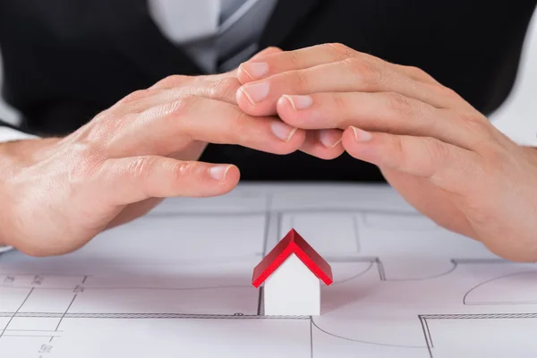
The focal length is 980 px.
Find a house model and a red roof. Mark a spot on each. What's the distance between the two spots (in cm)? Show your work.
House model: pixel (292, 277), depth ≈ 51.5 cm
Red roof: pixel (285, 252), depth ≈ 50.8 cm
Offset in the image plane ≈ 1.4 cm
Depth offset = 51.5 - 50.8 = 0.7 cm
Distance = √(offset in the image plane² + depth offset²) = √(1.4² + 0.7²) = 1.6 cm
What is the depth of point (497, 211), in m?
0.542
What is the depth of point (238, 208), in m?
0.699
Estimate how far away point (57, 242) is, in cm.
56.7
